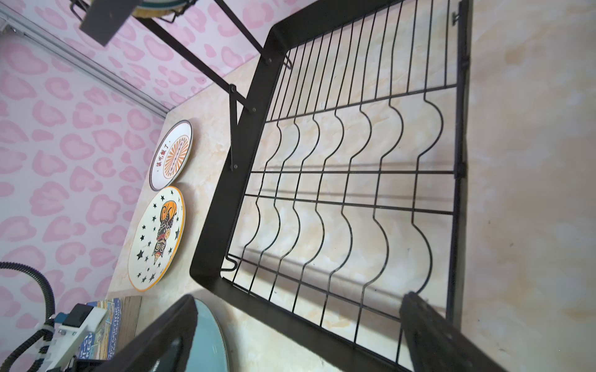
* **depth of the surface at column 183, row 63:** 60.9 cm.
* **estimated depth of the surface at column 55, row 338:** 30.1 cm.
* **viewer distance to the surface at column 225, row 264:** 33.5 cm.
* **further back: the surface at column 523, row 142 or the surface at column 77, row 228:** The surface at column 77, row 228.
